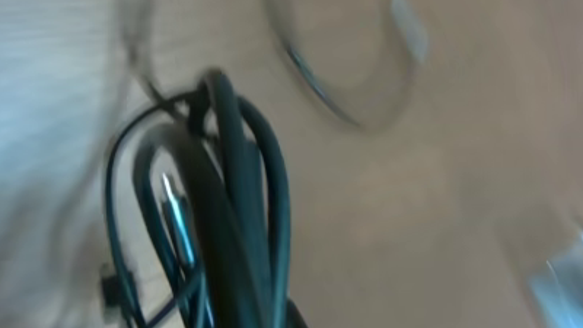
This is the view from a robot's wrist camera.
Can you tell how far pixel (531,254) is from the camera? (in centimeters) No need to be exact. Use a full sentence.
From where the picture was taken, pixel (531,254) is about 50 cm away.
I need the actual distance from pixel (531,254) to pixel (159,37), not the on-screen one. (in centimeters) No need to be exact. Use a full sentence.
Taking depth into account, pixel (531,254) and pixel (159,37) are 43 cm apart.
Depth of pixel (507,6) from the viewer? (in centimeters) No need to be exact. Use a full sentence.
Measured from the camera, pixel (507,6) is 53 cm away.
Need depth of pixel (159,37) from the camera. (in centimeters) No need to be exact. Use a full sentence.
The z-distance from the camera to pixel (159,37) is 27 cm.
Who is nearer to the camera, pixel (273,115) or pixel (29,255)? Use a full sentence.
Between pixel (273,115) and pixel (29,255), the one closer to the camera is pixel (29,255).
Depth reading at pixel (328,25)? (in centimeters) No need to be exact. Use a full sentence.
The camera depth at pixel (328,25) is 35 cm.
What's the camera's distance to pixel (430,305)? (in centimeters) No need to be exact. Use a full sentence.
The picture puts pixel (430,305) at a depth of 39 cm.
